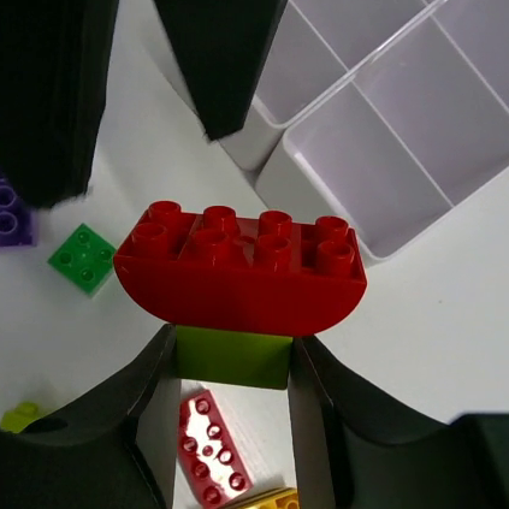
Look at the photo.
Operator: Which is closest to the camera between the red lego at pixel column 219, row 270 and the lime green lego at pixel column 16, row 419? Format: JSON
Robot: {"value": "red lego"}
Operator: Tell me how long the red lego at pixel column 219, row 270 is, end to end. Report lengths in centimeters. Format: JSON
Robot: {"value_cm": 6.1}
Operator: Report the point-to-point distance between the red lego at pixel column 219, row 270 and the lime-green lego at pixel column 238, row 359. Report lengths in centimeters. Format: JSON
Robot: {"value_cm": 3.1}
